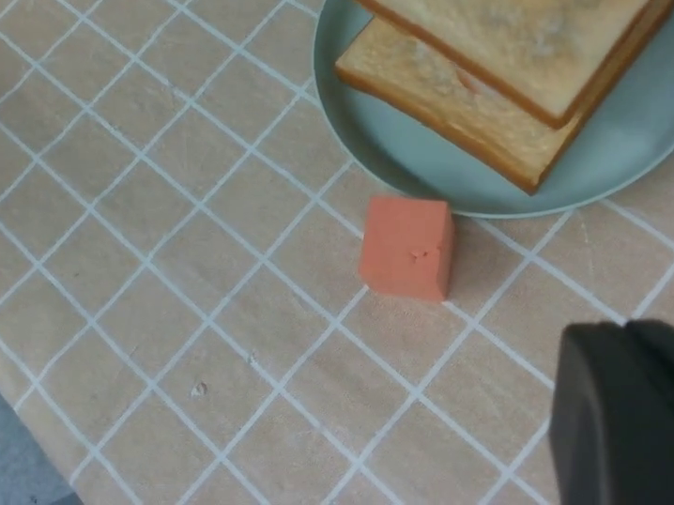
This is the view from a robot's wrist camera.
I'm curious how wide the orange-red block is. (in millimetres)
37

